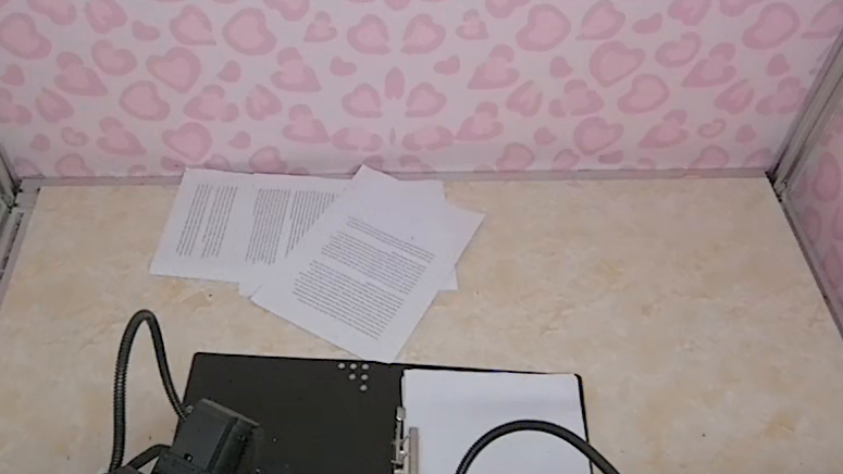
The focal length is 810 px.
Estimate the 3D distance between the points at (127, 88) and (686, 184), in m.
0.835
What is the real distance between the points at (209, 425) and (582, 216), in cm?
70.1
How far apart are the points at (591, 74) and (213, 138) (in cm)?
55.1
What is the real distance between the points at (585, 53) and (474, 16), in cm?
16.8
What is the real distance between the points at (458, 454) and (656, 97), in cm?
65.5
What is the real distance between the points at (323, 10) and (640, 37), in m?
0.425
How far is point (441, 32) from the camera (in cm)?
108.0
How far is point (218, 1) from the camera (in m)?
1.044
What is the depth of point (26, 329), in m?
1.070
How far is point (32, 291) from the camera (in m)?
1.118
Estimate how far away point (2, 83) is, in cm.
113.1
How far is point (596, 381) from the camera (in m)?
1.011
